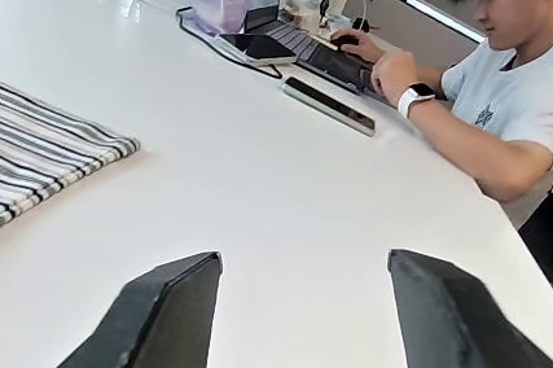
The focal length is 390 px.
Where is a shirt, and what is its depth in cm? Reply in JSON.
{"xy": [538, 103], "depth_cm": 69.3}
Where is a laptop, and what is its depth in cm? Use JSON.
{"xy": [342, 71], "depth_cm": 81.3}
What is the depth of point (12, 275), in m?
0.181
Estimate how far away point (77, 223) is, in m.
0.220
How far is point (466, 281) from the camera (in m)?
0.074
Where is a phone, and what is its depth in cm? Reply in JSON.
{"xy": [295, 90], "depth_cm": 56.1}
